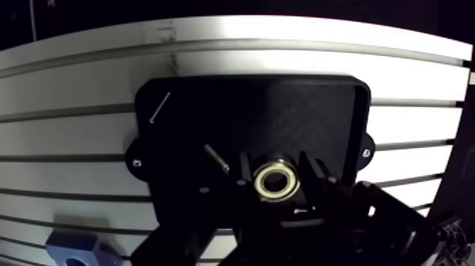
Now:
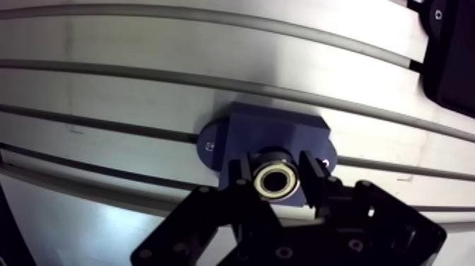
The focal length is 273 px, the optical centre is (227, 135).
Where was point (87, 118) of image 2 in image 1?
[5, 236]
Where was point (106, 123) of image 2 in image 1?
[13, 239]
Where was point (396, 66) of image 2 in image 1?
[127, 203]
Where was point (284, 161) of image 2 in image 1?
moved
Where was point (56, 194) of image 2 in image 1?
out of view
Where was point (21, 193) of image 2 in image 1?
out of view
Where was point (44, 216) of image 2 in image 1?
out of view
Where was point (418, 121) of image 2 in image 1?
hidden
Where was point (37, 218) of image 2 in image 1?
out of view
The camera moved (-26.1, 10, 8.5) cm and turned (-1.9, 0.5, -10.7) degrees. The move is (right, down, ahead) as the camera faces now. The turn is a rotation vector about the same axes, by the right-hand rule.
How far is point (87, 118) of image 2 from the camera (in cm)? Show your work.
Same point in image 1: (5, 236)
Lens distortion: too large to triangulate
Depth by eye ≈ 22.6 cm
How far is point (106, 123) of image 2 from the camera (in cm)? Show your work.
Same point in image 1: (13, 239)
Lens distortion: too large to triangulate
Depth by eye ≈ 22.8 cm
